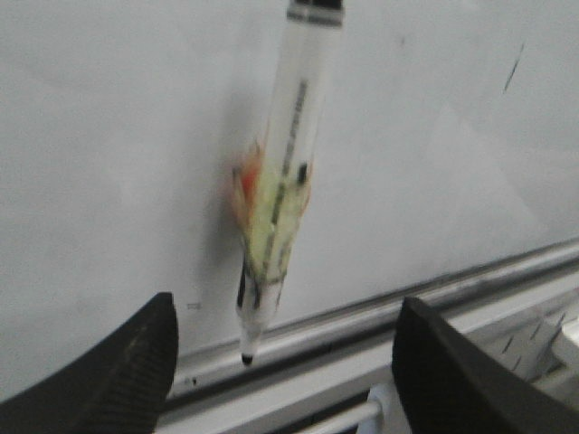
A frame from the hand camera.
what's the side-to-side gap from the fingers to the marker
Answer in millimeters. 4 mm to the left, approximately.
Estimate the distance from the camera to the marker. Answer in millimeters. Looks like 132 mm.
